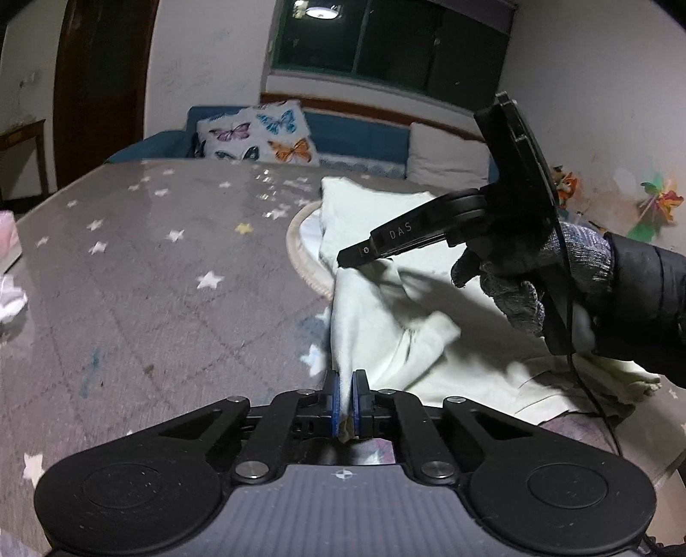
1. Of the point at column 310, row 61 and the point at column 434, row 147, which one is farther from the camera?
point at column 310, row 61
2. depth check: the point at column 510, row 366 vs the blue sofa located at column 360, row 142, which is farther
It may not be in the frame, in which case answer "not visible".
blue sofa located at column 360, row 142
3. Would you say the point at column 528, row 210 lies more than 300 millimeters from where the camera is? Reply YES or NO.
NO.
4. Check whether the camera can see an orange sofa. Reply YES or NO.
NO.
